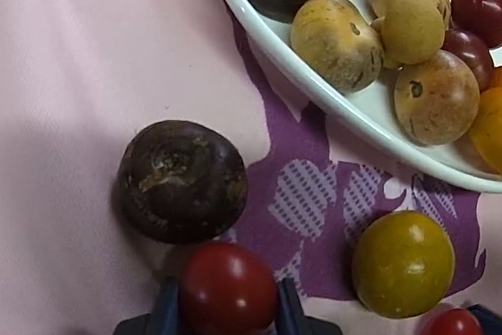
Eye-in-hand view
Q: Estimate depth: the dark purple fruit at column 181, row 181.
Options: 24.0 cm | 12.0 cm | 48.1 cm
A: 12.0 cm
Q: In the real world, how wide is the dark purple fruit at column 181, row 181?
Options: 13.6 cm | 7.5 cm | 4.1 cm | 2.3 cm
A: 4.1 cm
